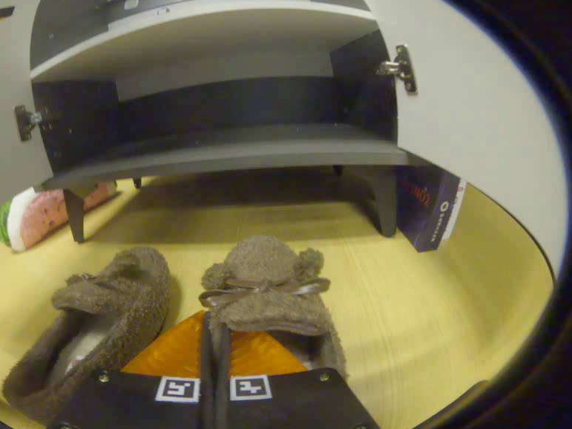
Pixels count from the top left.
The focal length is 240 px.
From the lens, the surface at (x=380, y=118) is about 0.297 m away.
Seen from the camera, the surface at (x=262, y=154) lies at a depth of 0.243 m.
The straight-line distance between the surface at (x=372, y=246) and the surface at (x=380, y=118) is 0.200 m.
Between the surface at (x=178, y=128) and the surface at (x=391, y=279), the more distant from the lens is the surface at (x=178, y=128).
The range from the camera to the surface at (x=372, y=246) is 0.313 m.
